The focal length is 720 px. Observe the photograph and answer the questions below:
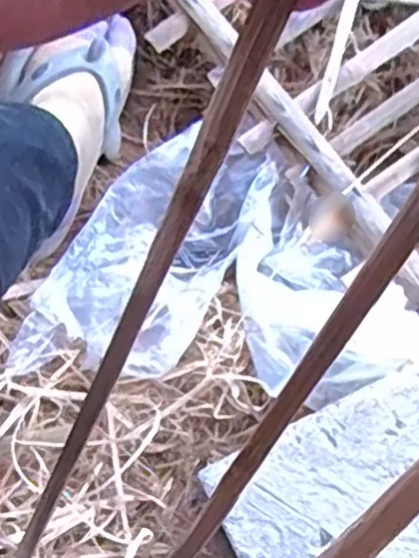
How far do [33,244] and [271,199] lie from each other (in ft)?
0.93

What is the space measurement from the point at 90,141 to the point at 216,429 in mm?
285

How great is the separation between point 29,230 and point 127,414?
22.1cm

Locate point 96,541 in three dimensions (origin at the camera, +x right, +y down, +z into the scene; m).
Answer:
(-0.096, 0.223, 0.587)

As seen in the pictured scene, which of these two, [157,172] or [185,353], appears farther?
[157,172]

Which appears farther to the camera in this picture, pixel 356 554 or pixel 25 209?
pixel 25 209

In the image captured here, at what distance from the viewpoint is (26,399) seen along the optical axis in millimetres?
615

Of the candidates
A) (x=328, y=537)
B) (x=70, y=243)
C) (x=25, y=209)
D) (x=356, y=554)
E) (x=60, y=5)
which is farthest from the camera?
(x=70, y=243)

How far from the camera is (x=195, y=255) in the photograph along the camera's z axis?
2.342 ft

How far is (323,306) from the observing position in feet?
2.12

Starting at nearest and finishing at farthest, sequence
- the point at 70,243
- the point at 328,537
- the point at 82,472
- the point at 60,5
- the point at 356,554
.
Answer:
the point at 60,5 < the point at 356,554 < the point at 328,537 < the point at 82,472 < the point at 70,243

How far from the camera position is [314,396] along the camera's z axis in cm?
62.4

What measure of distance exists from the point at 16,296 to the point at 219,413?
0.22 m

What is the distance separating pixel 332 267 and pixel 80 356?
0.25m

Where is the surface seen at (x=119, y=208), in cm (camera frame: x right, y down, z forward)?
(-8.9, -6.8, 71.6)

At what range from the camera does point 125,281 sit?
27.45 inches

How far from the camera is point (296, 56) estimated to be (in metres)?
0.77

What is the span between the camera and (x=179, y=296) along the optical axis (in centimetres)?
67.6

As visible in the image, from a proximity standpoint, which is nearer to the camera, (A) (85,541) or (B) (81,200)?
(A) (85,541)

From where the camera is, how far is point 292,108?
2.360 feet

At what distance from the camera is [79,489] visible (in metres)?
0.61

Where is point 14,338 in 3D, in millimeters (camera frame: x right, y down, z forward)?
(-177, 54, 645)

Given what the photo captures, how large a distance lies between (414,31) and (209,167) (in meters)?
0.55
